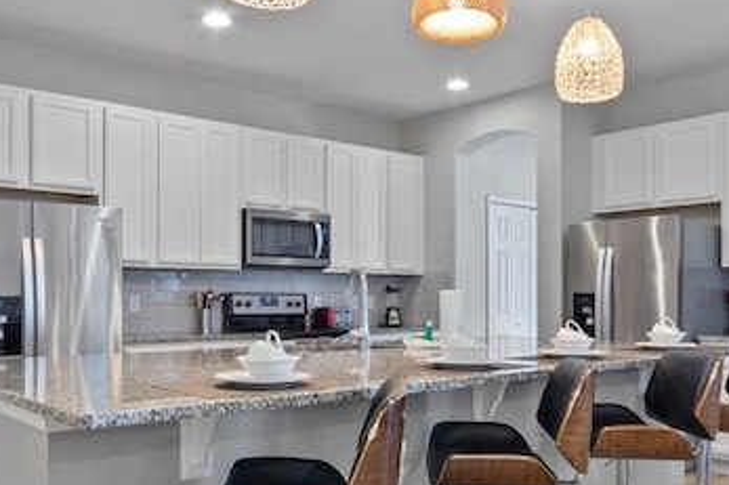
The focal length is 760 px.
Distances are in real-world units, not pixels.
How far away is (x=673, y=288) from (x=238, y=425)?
3.71 metres

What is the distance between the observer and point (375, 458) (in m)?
1.57

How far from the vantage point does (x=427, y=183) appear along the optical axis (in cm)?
683

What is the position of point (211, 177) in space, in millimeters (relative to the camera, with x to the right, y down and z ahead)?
(-1084, -455, 5342)

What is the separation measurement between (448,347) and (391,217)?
13.3 ft

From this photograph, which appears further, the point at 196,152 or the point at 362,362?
the point at 196,152

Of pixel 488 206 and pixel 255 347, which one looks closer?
pixel 255 347

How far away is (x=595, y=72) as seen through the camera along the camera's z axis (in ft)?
10.8

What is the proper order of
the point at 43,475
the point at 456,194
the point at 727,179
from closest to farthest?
the point at 43,475
the point at 727,179
the point at 456,194

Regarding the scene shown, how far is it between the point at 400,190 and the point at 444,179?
40cm

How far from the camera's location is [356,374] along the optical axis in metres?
2.28

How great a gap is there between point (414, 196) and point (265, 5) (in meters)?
4.41

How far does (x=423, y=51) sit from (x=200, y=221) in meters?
1.90

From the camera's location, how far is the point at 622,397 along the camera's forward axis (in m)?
3.53

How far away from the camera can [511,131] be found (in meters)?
6.23

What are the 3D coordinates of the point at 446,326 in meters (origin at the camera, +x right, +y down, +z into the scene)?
(0.30, 0.31, 2.82)

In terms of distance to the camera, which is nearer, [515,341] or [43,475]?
[43,475]

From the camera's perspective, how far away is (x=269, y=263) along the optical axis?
5.57 meters

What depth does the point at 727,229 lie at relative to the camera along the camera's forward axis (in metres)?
5.24

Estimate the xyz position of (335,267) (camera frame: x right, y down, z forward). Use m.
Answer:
(-0.24, 0.21, 6.15)

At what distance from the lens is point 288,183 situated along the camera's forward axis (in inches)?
228

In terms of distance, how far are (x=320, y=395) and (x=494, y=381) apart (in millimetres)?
708

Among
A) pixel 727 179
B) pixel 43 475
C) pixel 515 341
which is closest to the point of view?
pixel 43 475
